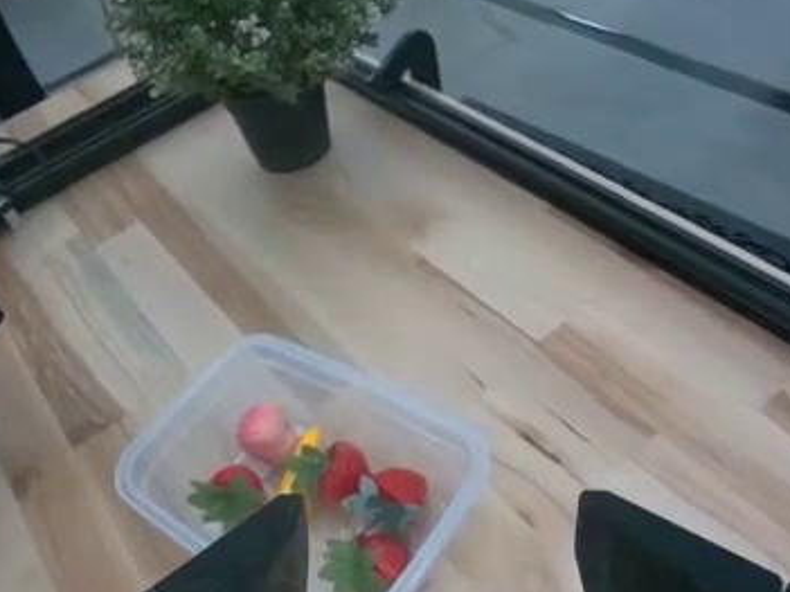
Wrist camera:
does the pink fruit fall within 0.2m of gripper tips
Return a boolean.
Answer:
false
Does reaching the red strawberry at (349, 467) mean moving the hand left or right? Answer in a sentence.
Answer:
I'd say left.
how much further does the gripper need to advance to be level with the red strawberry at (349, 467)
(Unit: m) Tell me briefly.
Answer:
Estimated 0.247m.
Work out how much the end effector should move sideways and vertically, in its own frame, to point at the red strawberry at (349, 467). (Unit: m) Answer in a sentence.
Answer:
Shift 0.024m left and 0.114m down.
